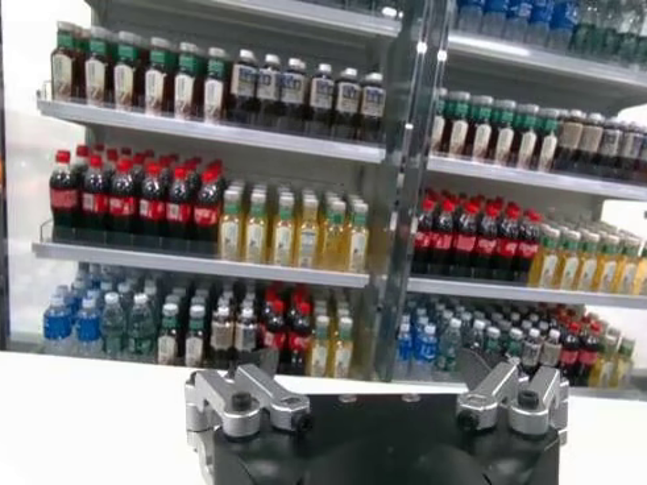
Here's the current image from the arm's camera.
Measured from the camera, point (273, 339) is 1.26 m away.
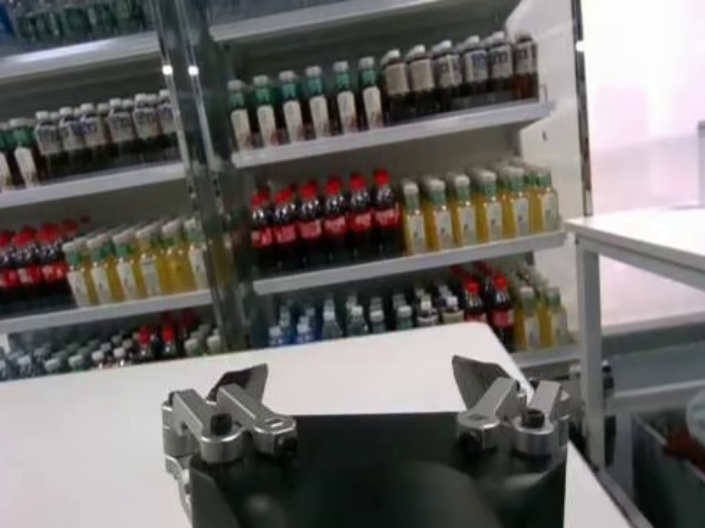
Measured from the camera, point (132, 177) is 1.28 m away.
